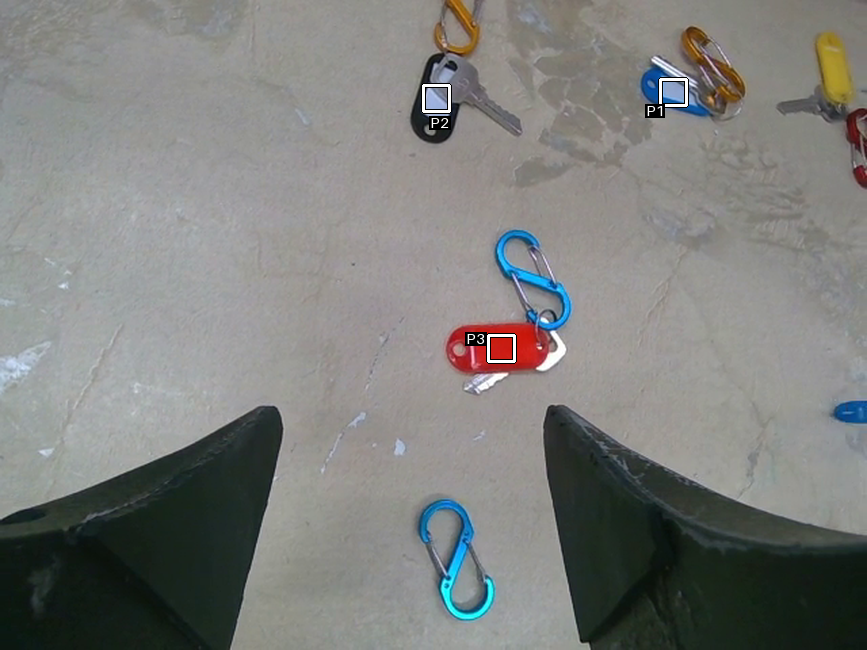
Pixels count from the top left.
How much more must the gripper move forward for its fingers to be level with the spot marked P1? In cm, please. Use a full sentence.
Looking down the gripper's axis, the fingertips are behind the spot marked P1 by 21.6 cm.
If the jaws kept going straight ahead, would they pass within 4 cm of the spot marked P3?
no
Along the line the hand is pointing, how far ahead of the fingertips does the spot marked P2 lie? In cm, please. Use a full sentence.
The along-axis distance from the fingertips to the spot marked P2 works out to 17.7 cm.
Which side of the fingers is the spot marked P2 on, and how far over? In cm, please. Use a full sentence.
The left/right gap between the gripper fingers and the spot marked P2 measures 0.8 cm to the right.
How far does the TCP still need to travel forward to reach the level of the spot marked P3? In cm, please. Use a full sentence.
The remaining forward travel before the fingers are even with the spot marked P3 is 7.6 cm.
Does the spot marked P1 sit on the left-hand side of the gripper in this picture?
no
